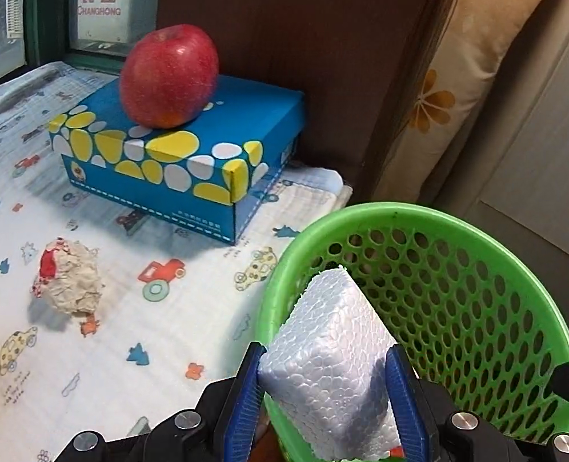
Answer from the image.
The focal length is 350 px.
Okay, the white foam block seen at (333, 369) versus the crumpled paper ball seen at (69, 280): which one's closer to the camera?
Answer:
The white foam block
Please tell me the depth of the blue tissue box seen at (187, 169) as seen from the camera. Give it in inches.
Answer:
10.1 inches
Next: depth of the surface at (546, 100) minus depth of the surface at (87, 381). Give it in inches.
Answer:
8.2 inches
What's the range from the camera to the surface at (295, 271) in inches?
Answer:
9.3 inches
